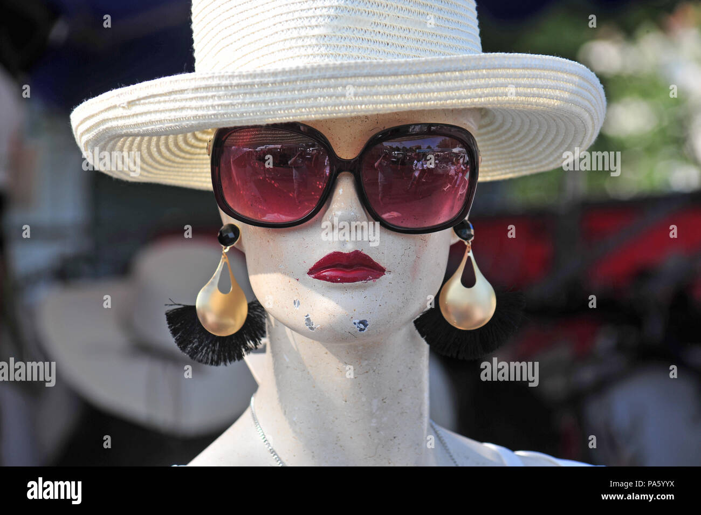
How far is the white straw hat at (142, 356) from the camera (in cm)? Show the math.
Opposite edges: (153, 242), (203, 435)
Actual size ≈ 14.5 cm
Size in pixels = √((203 − 153)² + (435 − 242)²) = 199 px
Focal length ≈ 2610 px
Distance from the camera = focal length × actual size ÷ size in pixels = 2610 × 14.5 ÷ 199 = 190.2 cm
